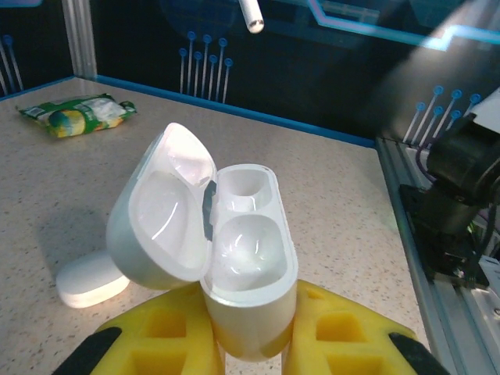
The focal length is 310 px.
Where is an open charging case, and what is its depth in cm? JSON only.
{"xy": [254, 311], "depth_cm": 5.7}
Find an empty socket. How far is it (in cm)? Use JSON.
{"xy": [246, 254], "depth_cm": 7.0}
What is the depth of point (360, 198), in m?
0.467
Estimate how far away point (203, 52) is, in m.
0.687
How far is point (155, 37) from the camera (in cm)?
69.4
